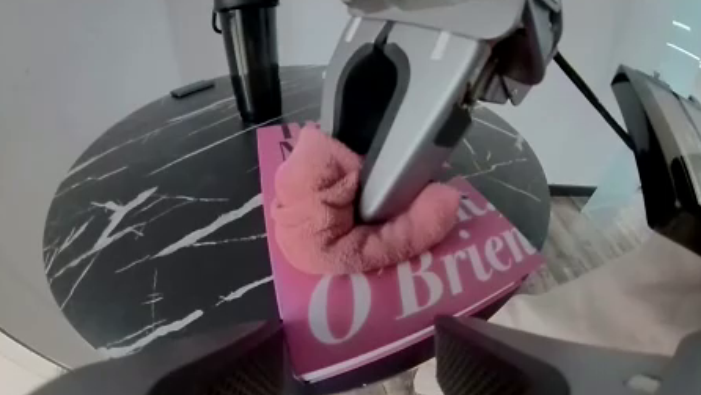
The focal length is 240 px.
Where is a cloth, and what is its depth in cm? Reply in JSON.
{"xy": [335, 219], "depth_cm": 12.3}
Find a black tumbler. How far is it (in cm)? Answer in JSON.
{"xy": [250, 40], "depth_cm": 26.1}
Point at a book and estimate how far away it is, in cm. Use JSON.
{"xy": [406, 298], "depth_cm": 11.2}
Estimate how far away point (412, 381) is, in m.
0.664
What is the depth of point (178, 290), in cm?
13.4
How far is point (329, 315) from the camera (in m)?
0.104
